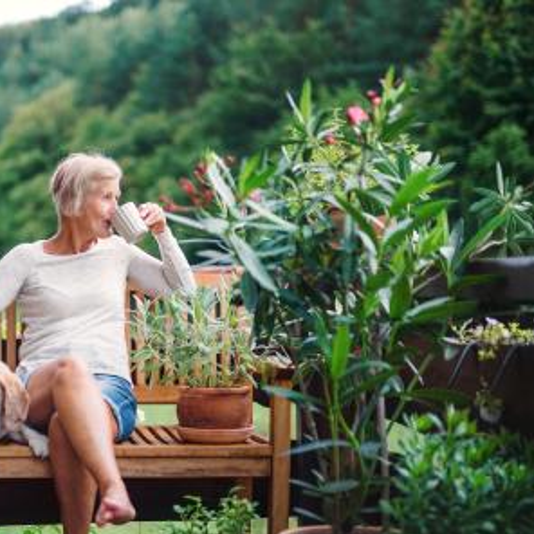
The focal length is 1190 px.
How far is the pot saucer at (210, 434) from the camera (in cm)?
358.0
